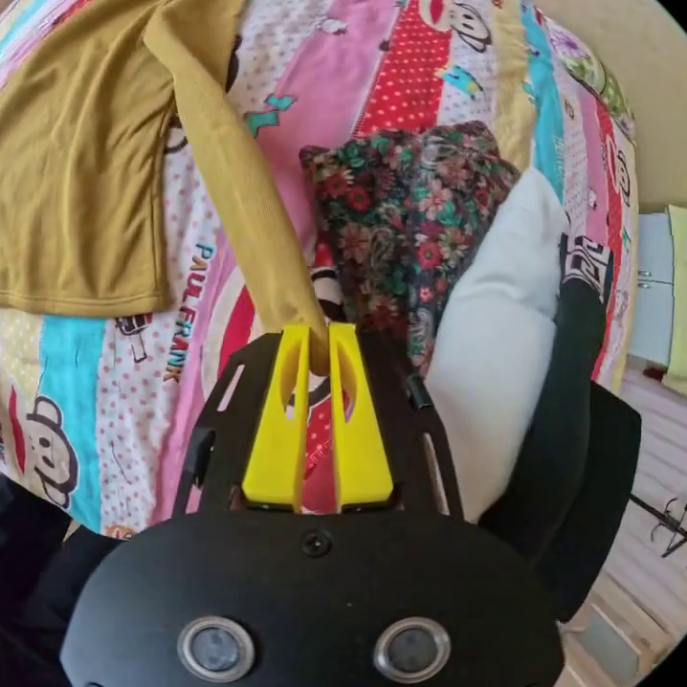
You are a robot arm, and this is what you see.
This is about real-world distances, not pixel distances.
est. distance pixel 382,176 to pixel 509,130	33.8 cm
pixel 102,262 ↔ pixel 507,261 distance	43.3 cm
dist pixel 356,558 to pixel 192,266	32.0 cm
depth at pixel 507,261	22.0 cm
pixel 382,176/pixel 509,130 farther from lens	Pixel 509,130
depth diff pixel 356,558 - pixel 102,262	-17.4 cm
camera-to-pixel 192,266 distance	27.1 cm
